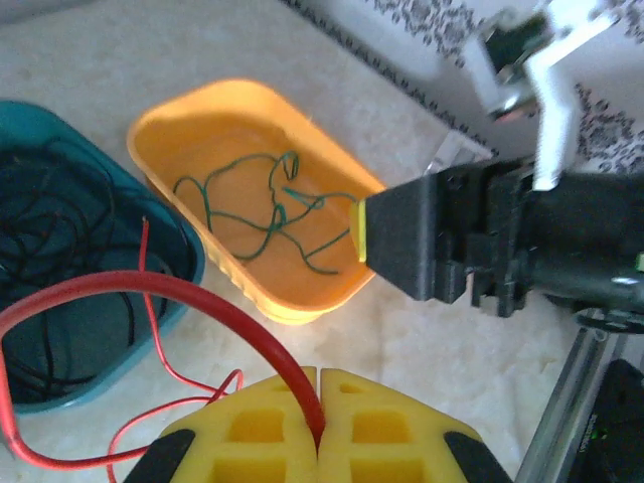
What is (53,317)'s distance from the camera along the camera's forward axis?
305 mm

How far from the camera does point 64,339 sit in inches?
11.76

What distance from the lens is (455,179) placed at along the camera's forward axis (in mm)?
167

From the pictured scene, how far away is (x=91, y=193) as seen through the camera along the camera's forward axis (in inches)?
14.01

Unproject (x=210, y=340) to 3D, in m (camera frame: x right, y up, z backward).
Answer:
(-0.087, -0.079, -0.328)

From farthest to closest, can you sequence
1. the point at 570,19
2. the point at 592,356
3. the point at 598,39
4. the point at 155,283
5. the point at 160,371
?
the point at 598,39, the point at 592,356, the point at 160,371, the point at 570,19, the point at 155,283

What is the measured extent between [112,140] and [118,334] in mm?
210

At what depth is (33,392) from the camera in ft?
0.898

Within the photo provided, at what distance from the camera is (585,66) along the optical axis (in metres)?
0.466

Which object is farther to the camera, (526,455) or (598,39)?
(598,39)

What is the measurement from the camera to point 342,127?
49.8 cm

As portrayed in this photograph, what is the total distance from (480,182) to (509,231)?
0.024 meters

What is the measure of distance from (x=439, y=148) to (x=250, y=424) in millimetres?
505

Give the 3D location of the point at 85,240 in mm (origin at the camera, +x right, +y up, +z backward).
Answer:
(-199, 3, -339)

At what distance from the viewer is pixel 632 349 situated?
42.7cm

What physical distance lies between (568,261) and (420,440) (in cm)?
13.0

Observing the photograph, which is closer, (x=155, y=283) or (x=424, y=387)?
(x=155, y=283)
